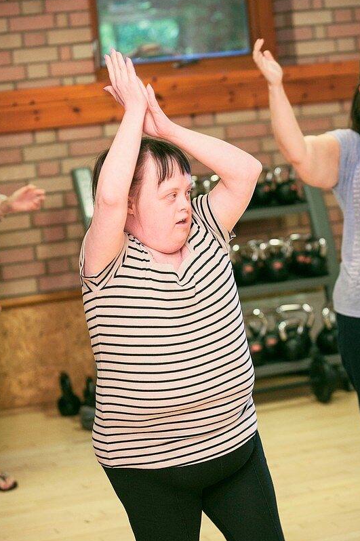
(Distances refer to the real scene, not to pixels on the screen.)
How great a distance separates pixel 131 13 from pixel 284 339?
2308 mm

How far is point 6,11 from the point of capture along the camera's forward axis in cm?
515

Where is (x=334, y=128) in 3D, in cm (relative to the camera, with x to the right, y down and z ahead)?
(99, -91, 552)

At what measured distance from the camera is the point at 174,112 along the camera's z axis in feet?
17.4

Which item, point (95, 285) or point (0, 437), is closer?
point (95, 285)

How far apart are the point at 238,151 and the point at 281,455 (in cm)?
234

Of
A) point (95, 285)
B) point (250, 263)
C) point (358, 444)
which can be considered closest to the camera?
point (95, 285)

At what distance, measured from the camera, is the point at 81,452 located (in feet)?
14.0

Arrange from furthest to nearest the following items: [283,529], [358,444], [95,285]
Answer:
[358,444] > [283,529] > [95,285]

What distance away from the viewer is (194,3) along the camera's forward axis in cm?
560

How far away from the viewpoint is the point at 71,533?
3227 millimetres

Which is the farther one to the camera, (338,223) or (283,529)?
(338,223)

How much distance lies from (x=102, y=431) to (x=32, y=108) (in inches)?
144

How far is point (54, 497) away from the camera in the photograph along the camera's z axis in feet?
12.0

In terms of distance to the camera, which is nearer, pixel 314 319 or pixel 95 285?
pixel 95 285

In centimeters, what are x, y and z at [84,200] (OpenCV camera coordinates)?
(-54, -39, 485)

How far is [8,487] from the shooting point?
379 centimetres

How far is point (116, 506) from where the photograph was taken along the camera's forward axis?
3473 millimetres

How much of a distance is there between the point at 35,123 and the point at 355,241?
9.92 feet

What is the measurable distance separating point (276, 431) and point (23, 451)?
1278 mm

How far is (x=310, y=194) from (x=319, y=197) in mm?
65

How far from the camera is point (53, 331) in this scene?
524 centimetres

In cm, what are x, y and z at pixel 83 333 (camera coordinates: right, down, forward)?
(-59, 38, 530)
